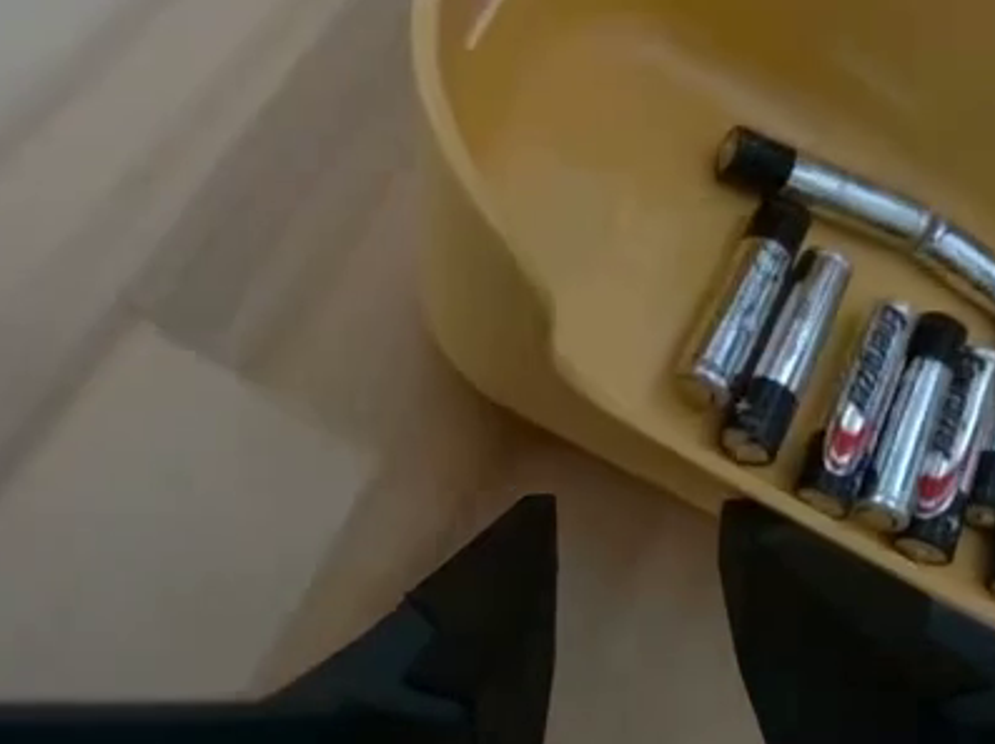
- Sweeping across the picture rightward, which of the small dark cylindrical battery at (938, 341) or the silvery battery at (738, 314) gets touched first?
= the silvery battery
- If things can only be pushed leftward in the camera's view, which of the small dark cylindrical battery at (938, 341) or the silvery battery at (738, 314) should be pushed to widen the gap between them?
= the silvery battery
